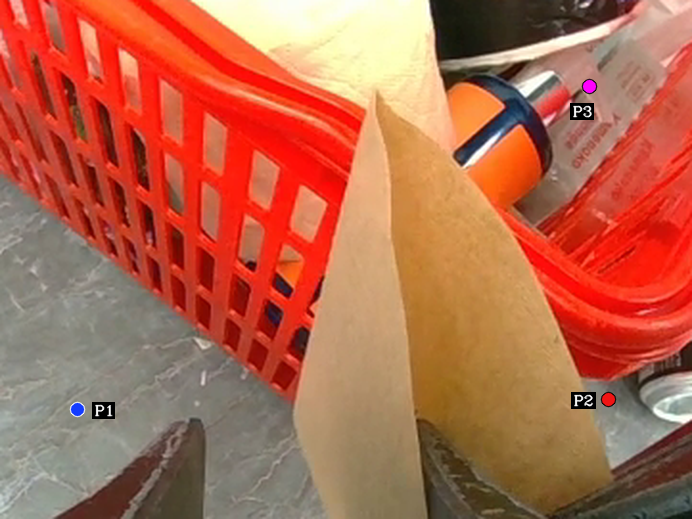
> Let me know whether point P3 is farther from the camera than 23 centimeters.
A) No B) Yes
B) Yes
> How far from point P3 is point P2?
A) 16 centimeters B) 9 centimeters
A) 16 centimeters
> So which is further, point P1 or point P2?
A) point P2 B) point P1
A) point P2
